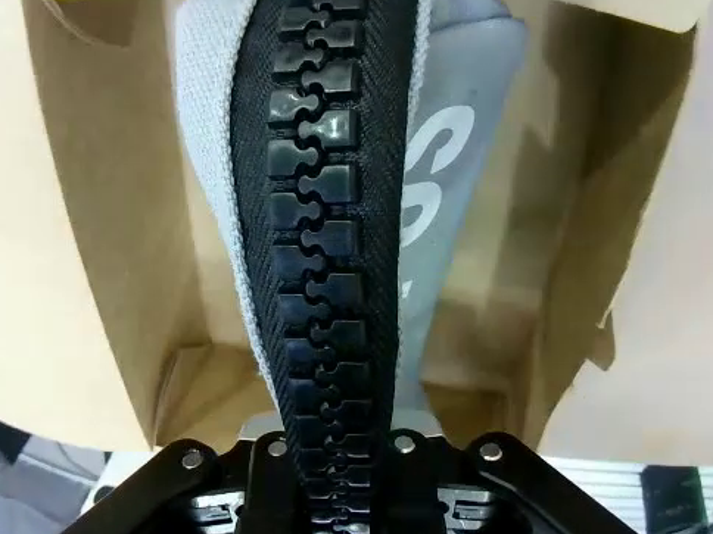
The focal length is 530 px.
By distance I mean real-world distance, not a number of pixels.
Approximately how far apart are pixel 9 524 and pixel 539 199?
3.798 m

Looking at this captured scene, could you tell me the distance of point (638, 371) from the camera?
28.1cm

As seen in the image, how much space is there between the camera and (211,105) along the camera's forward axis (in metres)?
0.075

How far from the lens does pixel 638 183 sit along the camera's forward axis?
5.58 inches

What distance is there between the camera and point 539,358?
24.1 cm

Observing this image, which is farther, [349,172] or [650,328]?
[650,328]

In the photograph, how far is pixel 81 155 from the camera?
16.6 centimetres

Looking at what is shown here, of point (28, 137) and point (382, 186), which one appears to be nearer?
point (382, 186)

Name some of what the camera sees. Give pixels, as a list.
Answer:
- grey case (466, 181)

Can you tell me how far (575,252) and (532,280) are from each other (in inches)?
1.76

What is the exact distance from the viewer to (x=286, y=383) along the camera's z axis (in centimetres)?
8.3

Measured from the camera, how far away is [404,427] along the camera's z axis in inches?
4.52

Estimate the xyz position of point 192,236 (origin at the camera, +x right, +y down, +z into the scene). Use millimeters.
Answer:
(-86, -16, 271)

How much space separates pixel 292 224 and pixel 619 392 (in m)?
0.288

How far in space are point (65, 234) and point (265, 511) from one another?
131 millimetres

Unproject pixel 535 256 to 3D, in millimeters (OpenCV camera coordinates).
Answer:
(85, -5, 246)

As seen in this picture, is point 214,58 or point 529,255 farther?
point 529,255

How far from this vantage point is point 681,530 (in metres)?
0.498
